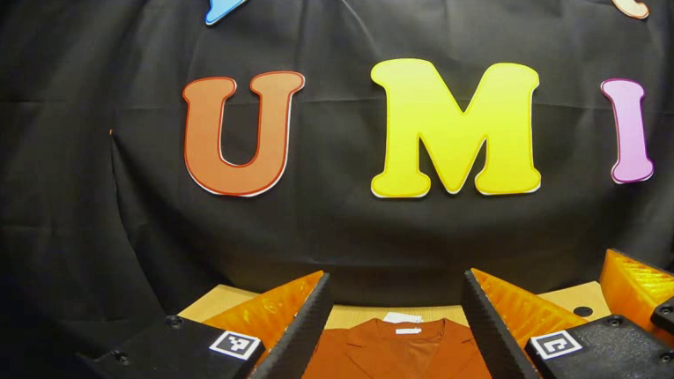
distance the point at (629,234) to the point at (433,292) (centimetres) = 53.8
range to the point at (505,59) (centimetres) = 42.8
the point at (186,120) depth estimate (centimetres) = 59.5
range the point at (437,140) to the point at (496,29) (centimetres) = 31.2
viewer distance to the point at (496,29) (centimetres) = 42.4
